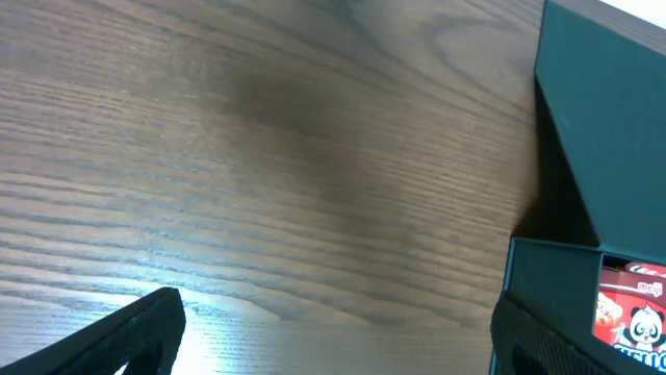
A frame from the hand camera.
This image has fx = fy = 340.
1. how much further forward from fingertips to the container at (x=610, y=156)
8.4 inches
2. So is the container at (x=610, y=156) left of the fingers, or right of them?
Right
